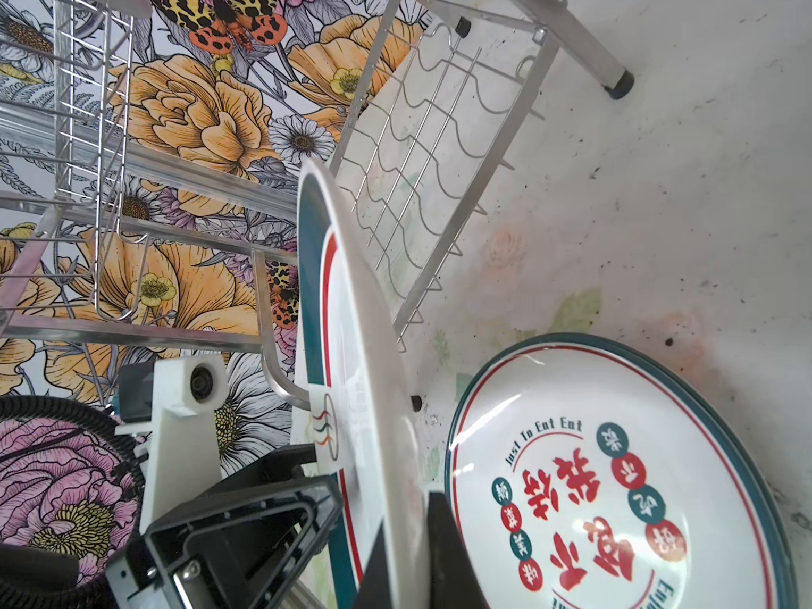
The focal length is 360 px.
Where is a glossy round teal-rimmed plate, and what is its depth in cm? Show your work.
Location: (613, 508)
Opposite edges: (445, 471), (756, 471)
Apparent size = 756 - 445 = 311 px
Actual size ≈ 19.2 cm
Distance = focal length · actual size / apparent size = 360 · 19.2 / 311 = 22.2 cm
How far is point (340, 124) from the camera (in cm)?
63.6
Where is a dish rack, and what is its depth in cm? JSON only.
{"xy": [418, 158], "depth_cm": 44.8}
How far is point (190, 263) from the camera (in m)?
0.708
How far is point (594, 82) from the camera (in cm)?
26.3
